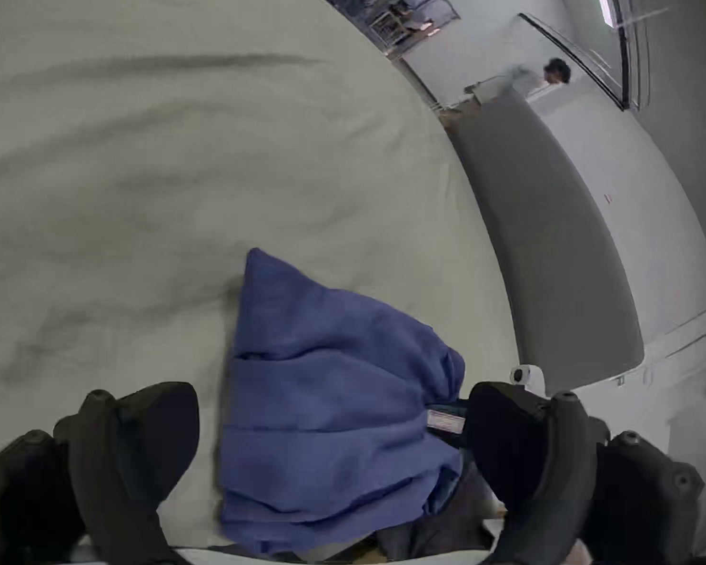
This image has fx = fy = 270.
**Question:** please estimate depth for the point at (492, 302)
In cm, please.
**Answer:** It's about 74.3 centimetres away.

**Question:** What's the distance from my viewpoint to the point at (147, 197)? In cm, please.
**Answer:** 13.0 centimetres, roughly.

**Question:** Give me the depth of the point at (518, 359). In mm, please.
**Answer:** Estimated at 879 millimetres.

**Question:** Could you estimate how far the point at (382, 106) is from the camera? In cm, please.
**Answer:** 53.9 centimetres or so.

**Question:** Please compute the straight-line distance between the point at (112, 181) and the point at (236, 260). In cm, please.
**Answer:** 9.9 centimetres or so.

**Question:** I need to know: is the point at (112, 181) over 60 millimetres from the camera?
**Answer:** Yes.

